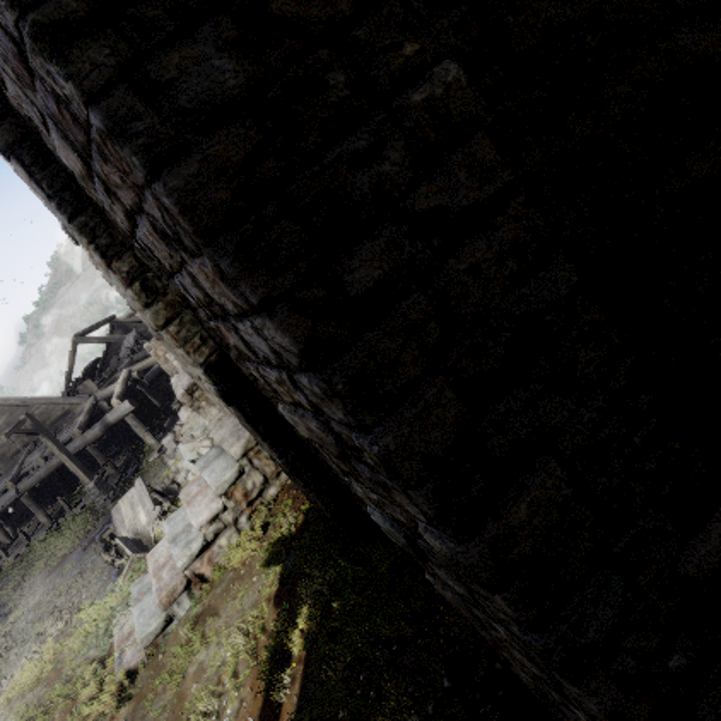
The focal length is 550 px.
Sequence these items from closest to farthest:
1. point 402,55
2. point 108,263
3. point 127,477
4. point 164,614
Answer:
1. point 402,55
2. point 108,263
3. point 164,614
4. point 127,477

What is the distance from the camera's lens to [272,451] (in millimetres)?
7317

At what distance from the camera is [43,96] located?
7.24 ft

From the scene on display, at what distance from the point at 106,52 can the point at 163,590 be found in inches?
420

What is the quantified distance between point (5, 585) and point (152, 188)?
25511mm

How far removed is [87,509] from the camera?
22108mm

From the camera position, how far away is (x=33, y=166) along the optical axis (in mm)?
5885

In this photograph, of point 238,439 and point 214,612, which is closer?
point 214,612

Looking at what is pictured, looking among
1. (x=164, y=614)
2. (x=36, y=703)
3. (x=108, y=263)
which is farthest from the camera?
(x=36, y=703)

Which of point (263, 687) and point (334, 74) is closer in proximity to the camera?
point (334, 74)

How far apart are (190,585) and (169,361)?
11.3 metres

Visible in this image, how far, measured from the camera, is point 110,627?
11717 millimetres

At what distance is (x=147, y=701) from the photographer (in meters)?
9.28

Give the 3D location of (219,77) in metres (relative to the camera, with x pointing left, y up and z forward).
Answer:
(0.54, 1.07, 1.98)

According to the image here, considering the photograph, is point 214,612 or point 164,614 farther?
point 164,614

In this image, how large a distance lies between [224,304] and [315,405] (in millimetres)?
657

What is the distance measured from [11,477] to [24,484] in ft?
2.26

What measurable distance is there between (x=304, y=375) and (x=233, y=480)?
29.7ft

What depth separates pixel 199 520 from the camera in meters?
10.5

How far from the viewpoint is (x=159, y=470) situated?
20.0 m

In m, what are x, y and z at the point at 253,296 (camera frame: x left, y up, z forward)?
(0.43, 0.25, 2.10)

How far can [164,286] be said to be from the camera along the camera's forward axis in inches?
256

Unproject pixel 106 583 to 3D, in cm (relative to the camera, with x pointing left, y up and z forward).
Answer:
(690, -599, 1409)
